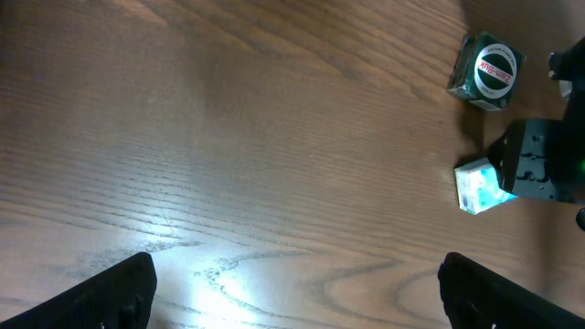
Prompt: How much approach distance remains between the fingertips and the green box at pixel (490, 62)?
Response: 253 millimeters

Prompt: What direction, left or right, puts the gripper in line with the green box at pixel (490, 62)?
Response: right

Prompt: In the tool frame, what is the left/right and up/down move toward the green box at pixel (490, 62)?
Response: right: 204 millimeters, then up: 34 millimeters

